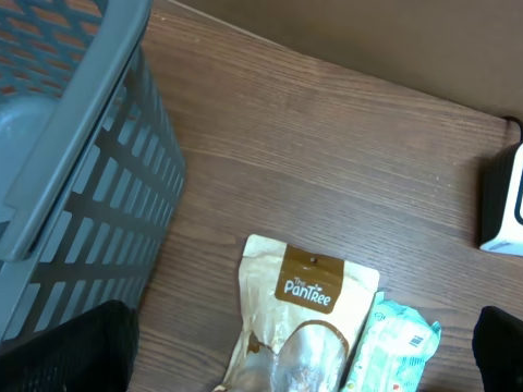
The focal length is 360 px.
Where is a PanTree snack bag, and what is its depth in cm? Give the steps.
Pixel: (307, 290)
Edge pixels: (241, 314), (355, 342)
Size in the image = sqrt((355 - 241)^2 + (342 - 314)^2) = 117 px
Real size ≈ 12.3 cm
Distance from the camera = focal length * real size / size in the image = 360 * 12.3 / 117 = 37.8 cm
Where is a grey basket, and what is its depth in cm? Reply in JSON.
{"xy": [70, 167], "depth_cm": 14.9}
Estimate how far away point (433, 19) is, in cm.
35.8
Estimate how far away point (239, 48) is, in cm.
46.1
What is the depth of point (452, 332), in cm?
39.9
